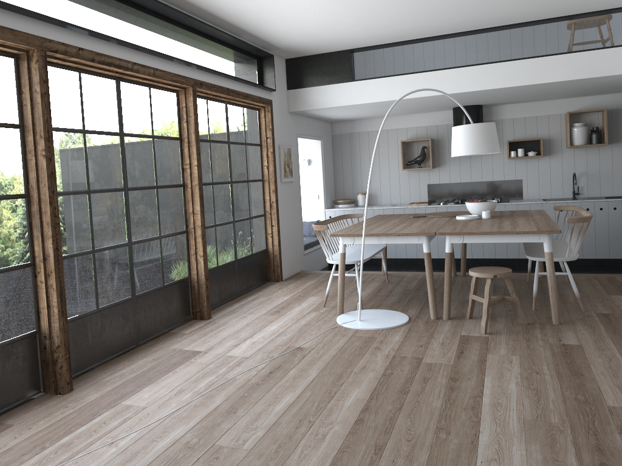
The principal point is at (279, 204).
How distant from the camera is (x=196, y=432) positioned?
2.77 metres

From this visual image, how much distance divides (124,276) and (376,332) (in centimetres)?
205

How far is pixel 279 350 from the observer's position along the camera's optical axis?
4010 mm

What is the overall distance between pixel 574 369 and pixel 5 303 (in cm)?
347

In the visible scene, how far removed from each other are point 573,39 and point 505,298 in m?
3.30

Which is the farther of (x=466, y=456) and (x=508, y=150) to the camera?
(x=508, y=150)

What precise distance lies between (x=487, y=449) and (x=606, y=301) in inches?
123

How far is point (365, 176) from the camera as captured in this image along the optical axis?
28.5 ft

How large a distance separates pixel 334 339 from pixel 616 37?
4484 millimetres

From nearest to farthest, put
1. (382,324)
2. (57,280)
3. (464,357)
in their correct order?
1. (57,280)
2. (464,357)
3. (382,324)

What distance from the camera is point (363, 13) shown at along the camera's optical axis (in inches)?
207

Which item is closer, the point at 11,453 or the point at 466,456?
the point at 466,456

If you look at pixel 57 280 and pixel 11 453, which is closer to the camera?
pixel 11 453

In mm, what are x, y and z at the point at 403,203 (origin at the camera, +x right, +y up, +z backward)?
(1955, 11, -8489)

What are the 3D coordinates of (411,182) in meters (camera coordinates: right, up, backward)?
(2.06, 0.33, -8.42)

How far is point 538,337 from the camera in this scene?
12.9ft

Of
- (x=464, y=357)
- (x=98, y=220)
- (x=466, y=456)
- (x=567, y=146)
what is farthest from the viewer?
(x=567, y=146)

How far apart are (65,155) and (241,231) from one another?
2672 mm

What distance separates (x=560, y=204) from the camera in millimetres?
7122

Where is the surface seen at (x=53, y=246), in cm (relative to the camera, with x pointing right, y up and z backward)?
(-141, -27, -336)

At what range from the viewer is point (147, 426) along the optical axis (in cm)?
288

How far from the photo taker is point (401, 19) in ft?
18.3

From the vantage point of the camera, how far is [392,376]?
11.0 ft
